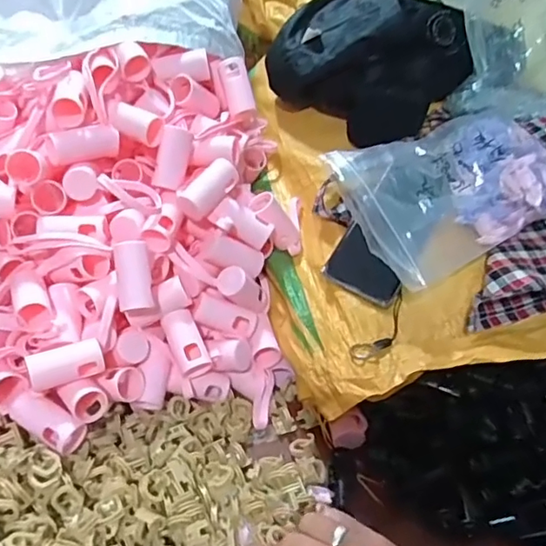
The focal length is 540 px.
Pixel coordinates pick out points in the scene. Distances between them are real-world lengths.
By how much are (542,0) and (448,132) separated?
0.169m

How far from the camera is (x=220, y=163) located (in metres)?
0.541

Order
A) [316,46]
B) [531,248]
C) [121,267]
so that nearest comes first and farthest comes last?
[121,267]
[531,248]
[316,46]

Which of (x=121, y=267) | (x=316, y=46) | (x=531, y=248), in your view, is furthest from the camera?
(x=316, y=46)

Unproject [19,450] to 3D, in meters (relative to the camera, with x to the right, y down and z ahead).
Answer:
(-0.217, 0.152, 0.451)

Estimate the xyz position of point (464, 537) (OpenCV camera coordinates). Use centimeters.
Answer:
(16.2, 22.4, 46.3)

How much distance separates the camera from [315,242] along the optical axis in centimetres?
60.6

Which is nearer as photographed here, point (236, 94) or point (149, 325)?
point (149, 325)

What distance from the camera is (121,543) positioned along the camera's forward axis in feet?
1.382

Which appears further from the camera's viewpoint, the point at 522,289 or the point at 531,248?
the point at 531,248

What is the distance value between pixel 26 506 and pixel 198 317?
220 mm

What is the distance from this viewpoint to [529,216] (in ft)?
1.833

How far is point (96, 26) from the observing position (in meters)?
0.556

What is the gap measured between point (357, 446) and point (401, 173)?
0.869ft

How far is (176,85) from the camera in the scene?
1.910 ft

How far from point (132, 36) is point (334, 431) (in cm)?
44.2

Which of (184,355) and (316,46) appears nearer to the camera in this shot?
(184,355)

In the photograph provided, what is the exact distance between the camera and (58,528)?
1.360 feet

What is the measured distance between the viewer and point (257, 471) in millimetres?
491

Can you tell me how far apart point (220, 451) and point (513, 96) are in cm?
50.2

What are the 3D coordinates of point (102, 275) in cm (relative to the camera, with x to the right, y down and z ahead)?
(-16.2, 0.2, 50.8)

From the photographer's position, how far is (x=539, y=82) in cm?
63.6

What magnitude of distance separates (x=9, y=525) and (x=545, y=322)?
0.495m
